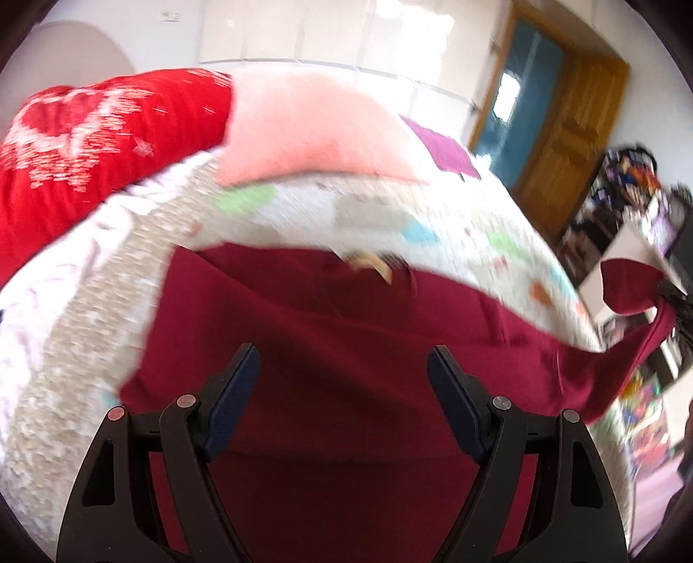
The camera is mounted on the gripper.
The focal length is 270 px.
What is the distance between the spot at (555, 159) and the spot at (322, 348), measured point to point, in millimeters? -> Straight line: 3020 millimeters.
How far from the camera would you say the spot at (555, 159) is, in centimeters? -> I'd say 184.8 centimeters.
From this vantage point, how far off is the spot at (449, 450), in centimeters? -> The camera is 16.3 centimeters from the spot at (449, 450).
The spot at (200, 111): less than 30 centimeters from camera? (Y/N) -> N
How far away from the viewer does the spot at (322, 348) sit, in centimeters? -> Roughly 20.9 centimeters.
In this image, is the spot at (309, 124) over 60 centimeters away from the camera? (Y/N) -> N
